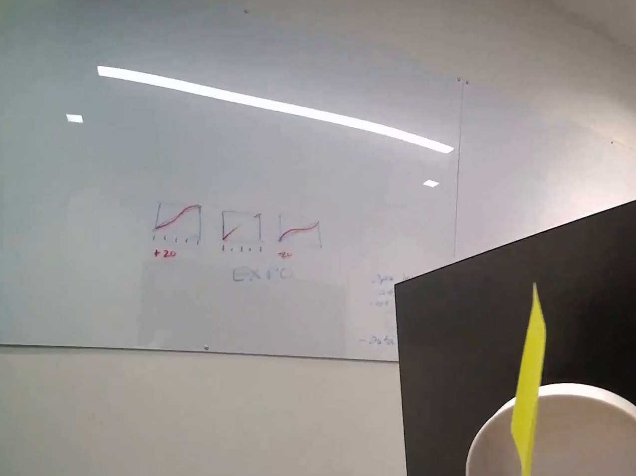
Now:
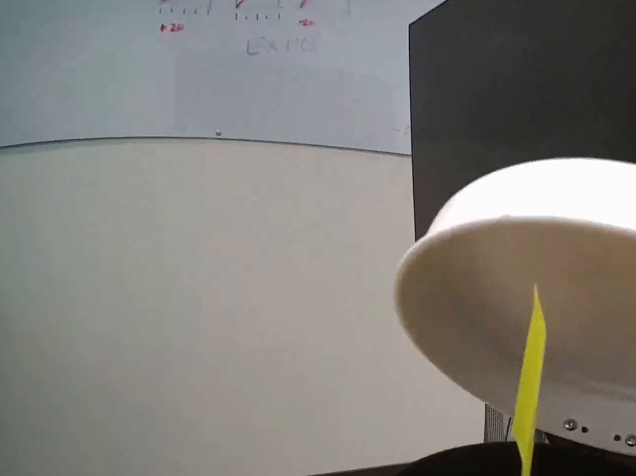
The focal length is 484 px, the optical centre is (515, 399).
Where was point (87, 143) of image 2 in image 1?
[83, 351]
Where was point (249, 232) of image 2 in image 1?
[231, 433]
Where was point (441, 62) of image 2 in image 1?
[424, 317]
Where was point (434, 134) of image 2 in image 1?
[420, 364]
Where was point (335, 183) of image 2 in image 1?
[311, 387]
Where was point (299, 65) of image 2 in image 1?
[279, 290]
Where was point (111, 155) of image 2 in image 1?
[106, 364]
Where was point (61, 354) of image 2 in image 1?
out of view
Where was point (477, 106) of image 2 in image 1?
[455, 349]
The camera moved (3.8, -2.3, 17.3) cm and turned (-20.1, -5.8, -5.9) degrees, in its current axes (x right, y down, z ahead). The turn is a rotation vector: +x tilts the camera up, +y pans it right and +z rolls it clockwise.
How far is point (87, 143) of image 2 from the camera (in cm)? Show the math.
In image 1: (83, 351)
Lens distortion: too large to triangulate
Depth ≈ 107.5 cm
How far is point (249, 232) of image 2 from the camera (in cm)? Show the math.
In image 1: (231, 433)
Lens distortion: too large to triangulate
Depth ≈ 138.3 cm
